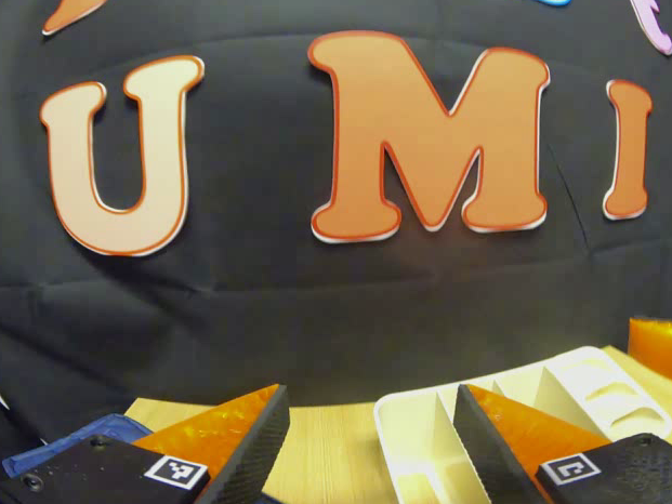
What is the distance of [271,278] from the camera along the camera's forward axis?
0.482 m

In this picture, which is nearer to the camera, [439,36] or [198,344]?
[439,36]

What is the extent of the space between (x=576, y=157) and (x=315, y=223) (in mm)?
402

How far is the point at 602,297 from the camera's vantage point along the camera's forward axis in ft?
1.651

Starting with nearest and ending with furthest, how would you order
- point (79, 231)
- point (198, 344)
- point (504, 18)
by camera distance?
point (504, 18), point (79, 231), point (198, 344)

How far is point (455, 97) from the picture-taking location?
391 mm

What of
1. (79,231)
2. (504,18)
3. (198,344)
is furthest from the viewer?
(198,344)

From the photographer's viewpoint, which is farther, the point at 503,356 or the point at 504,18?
the point at 503,356

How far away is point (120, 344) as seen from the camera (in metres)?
0.525

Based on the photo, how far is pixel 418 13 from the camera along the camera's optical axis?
35.2 centimetres

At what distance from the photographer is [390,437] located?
1.315ft

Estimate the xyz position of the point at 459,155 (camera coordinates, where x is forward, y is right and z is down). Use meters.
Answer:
(0.418, 0.161, -0.144)

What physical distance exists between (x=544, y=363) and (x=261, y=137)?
507 millimetres

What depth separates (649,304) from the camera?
0.519 m

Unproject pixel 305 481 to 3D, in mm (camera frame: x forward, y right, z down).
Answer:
(424, -56, 405)

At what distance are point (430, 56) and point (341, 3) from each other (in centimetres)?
14.7

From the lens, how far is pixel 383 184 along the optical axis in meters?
0.431

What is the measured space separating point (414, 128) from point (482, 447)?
40.4cm

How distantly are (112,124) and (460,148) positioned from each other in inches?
19.16

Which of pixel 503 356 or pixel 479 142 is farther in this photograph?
pixel 503 356

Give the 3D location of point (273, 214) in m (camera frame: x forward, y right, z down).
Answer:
(0.442, -0.082, -0.054)

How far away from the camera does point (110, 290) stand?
480 millimetres

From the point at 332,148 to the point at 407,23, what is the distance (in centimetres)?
22.5
